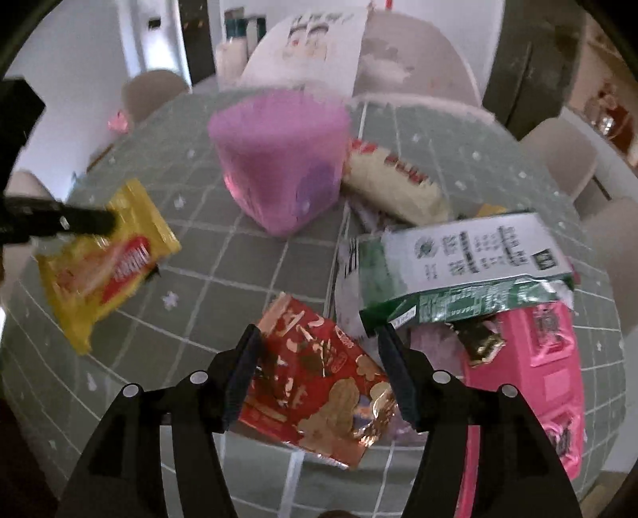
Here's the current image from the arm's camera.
what depth is point (370, 306) at
[1] 12.0cm [2] 6.3cm [3] 22.9cm [4] 43.5cm
Answer: 1
Point (434, 324) or point (290, 124), which one's closer?
[1] point (290, 124) [2] point (434, 324)
Answer: 1
Where along the depth axis is point (376, 383), counting from the camera?
[1] 10.6cm [2] 2.5cm [3] 5.2cm
Answer: 1
For the log: distance between point (434, 324) and point (290, 124)?
[1] 9.9cm [2] 6.3cm [3] 15.5cm [4] 4.0cm
Answer: 3
